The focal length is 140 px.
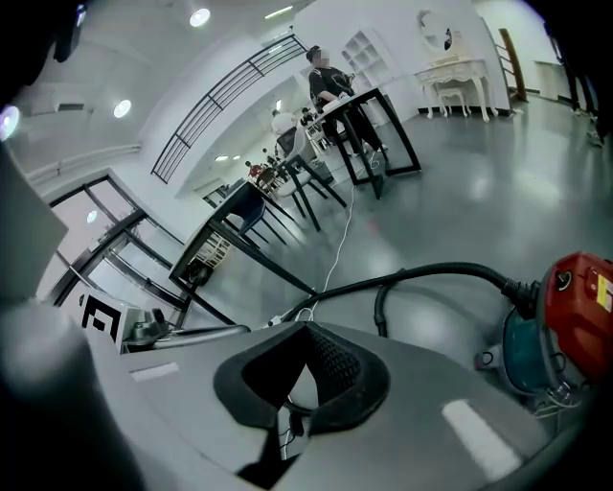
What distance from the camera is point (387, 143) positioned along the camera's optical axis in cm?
160.6

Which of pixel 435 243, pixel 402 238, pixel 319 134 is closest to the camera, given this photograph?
pixel 435 243

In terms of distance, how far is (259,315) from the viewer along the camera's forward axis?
1.140 meters

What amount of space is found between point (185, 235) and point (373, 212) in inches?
202.54

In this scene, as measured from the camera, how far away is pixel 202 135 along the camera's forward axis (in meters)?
3.118

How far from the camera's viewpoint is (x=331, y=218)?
1.347 metres

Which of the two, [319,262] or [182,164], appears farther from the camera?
[182,164]

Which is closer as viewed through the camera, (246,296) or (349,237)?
(349,237)

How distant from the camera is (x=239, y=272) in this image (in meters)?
1.998

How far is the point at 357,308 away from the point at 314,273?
16.55 inches

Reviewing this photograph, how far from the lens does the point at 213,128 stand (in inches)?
121.19

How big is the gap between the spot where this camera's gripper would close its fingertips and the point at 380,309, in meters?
0.638

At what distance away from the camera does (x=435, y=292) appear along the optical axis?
50.3cm

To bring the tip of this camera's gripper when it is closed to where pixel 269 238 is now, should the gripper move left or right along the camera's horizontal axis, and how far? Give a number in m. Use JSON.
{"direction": "left", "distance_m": 0.503}

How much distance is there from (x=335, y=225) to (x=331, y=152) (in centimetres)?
286.1

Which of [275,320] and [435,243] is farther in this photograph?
[275,320]

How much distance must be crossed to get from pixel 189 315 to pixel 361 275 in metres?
3.704

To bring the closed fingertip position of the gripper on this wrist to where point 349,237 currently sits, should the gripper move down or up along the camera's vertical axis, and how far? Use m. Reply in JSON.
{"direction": "up", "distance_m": 0.152}

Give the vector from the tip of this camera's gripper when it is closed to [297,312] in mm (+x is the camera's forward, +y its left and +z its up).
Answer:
(788, 48, -343)

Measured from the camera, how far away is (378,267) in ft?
2.508

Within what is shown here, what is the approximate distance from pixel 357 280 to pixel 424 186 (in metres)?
0.878

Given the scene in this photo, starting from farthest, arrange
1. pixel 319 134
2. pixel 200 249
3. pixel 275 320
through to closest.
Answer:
pixel 319 134, pixel 200 249, pixel 275 320

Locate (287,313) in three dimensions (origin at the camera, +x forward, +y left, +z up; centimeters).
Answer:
(96.8, 12.7, -43.7)

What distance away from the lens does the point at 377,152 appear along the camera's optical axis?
5.252ft

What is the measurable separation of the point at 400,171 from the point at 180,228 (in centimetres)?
550.1

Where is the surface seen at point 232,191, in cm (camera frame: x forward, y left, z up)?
(156.6, 88.6, 71.4)

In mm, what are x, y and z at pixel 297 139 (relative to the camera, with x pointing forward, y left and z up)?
(1032, 71, 923)
